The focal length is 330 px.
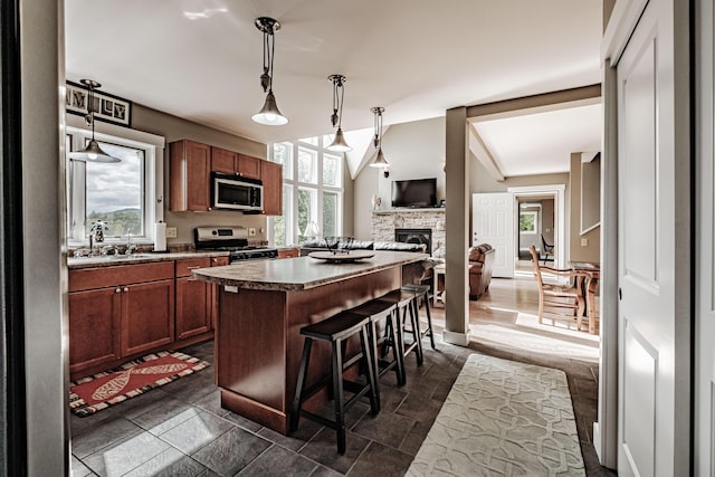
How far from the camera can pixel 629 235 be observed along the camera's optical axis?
1433mm

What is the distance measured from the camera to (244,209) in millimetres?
4258

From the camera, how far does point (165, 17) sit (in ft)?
6.43

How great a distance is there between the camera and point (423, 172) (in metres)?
8.80

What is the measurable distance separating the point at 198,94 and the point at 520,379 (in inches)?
147

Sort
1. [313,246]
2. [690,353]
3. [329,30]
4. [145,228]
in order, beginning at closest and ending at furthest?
[690,353]
[329,30]
[145,228]
[313,246]

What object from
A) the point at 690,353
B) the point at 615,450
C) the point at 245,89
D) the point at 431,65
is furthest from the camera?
the point at 245,89

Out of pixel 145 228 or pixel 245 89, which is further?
pixel 145 228

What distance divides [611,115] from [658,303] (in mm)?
1013

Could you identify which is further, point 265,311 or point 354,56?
point 354,56

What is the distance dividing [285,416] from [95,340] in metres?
1.80

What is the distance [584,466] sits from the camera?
164cm

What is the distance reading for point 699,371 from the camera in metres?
0.89

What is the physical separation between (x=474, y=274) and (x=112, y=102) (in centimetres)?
494

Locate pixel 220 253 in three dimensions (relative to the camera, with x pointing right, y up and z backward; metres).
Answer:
(-1.47, -0.16, -3.56)

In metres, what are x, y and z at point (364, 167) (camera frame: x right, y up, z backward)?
(0.21, 2.06, -9.57)

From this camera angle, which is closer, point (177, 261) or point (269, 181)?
point (177, 261)

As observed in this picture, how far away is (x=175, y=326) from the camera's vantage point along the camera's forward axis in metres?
3.12

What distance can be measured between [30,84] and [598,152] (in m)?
7.02

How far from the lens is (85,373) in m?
2.54

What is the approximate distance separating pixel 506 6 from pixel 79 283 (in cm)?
340

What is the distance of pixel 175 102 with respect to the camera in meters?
3.31

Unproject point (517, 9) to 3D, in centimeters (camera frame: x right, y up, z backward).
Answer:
(91, 130, -188)
